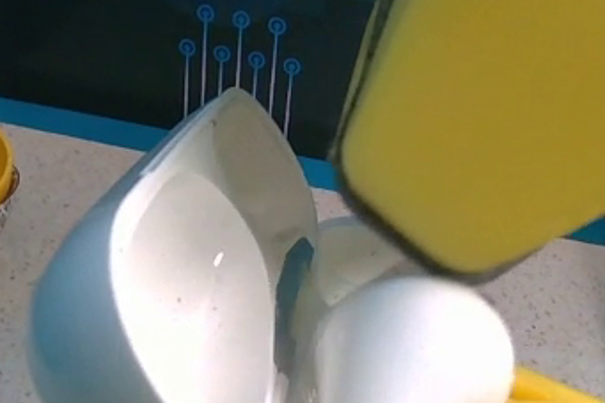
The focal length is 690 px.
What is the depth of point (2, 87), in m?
0.763
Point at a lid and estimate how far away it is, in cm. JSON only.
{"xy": [165, 382], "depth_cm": 4.7}
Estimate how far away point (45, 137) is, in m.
0.682
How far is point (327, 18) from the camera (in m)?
0.662
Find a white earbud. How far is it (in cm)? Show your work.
Position in the image: (414, 355)
Endpoints: (319, 400), (507, 394)
Apparent size = sqrt((507 - 319)**2 + (400 - 394)**2) = 188 px
True size ~ 1.5 cm
Distance from the camera = focal length * true size / apparent size = 690 * 1.5 / 188 = 5.5 cm
